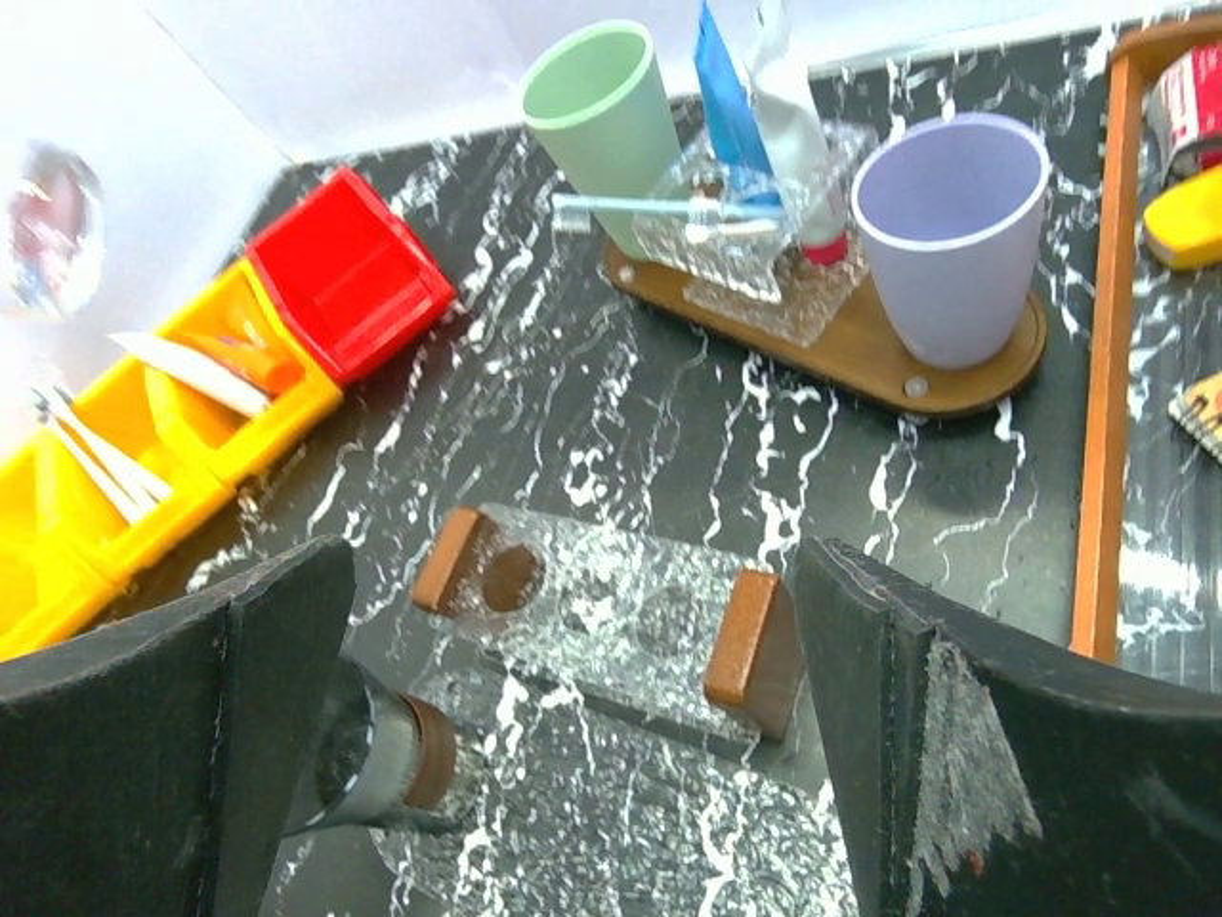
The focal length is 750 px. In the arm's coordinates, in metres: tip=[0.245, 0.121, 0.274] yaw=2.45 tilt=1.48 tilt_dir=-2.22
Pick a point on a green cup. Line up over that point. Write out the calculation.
Green cup: pixel (621, 119)
Where the gripper would land: (824, 784)
Offset right in the image ≈ -0.028 m
Offset up in the image ≈ 0.330 m
Image right, in the arm's axes = (cos(yaw), sin(yaw)) = (cos(2.45), sin(2.45)) = (-0.770, 0.638)
Image up, in the arm's axes = (-sin(yaw), cos(yaw)) = (-0.638, -0.770)
Move = offset right × image right + offset up × image up = -0.028 × (-0.770, 0.638) + 0.330 × (-0.638, -0.770) = (-0.189, -0.272) m
Target = tip + move = (0.245, 0.121) + (-0.189, -0.272) = (0.056, -0.151) m
Distance to move = √((-0.189)² + (-0.272)²) = 0.331 m
Already lined up (within 0.02 m)? 0.331 ≥ 0.02, so no
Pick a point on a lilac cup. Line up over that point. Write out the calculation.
Lilac cup: pixel (948, 199)
Where the gripper would land: (824, 784)
Offset right in the image ≈ 0.118 m
Offset up in the image ≈ 0.230 m
Image right, in the arm's axes = (cos(yaw), sin(yaw)) = (cos(2.45), sin(2.45)) = (-0.770, 0.638)
Image up, in the arm's axes = (-sin(yaw), cos(yaw)) = (-0.638, -0.770)
Move = offset right × image right + offset up × image up = 0.118 × (-0.770, 0.638) + 0.230 × (-0.638, -0.770) = (-0.238, -0.102) m
Target = tip + move = (0.245, 0.121) + (-0.238, -0.102) = (0.007, 0.019) m
Distance to move = √((-0.238)² + (-0.102)²) = 0.259 m
Already lined up (within 0.02 m)? 0.259 ≥ 0.02, so no
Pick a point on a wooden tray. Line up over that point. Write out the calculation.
Wooden tray: pixel (860, 354)
Where the gripper would land: (824, 784)
Offset right in the image ≈ 0.063 m
Offset up in the image ≈ 0.214 m
Image right, in the arm's axes = (cos(yaw), sin(yaw)) = (cos(2.45), sin(2.45)) = (-0.770, 0.638)
Image up, in the arm's axes = (-sin(yaw), cos(yaw)) = (-0.638, -0.770)
Move = offset right × image right + offset up × image up = 0.063 × (-0.770, 0.638) + 0.214 × (-0.638, -0.770) = (-0.185, -0.125) m
Target = tip + move = (0.245, 0.121) + (-0.185, -0.125) = (0.060, -0.004) m
Distance to move = √((-0.185)² + (-0.125)²) = 0.223 m
Already lined up (within 0.02 m)? 0.223 ≥ 0.02, so no
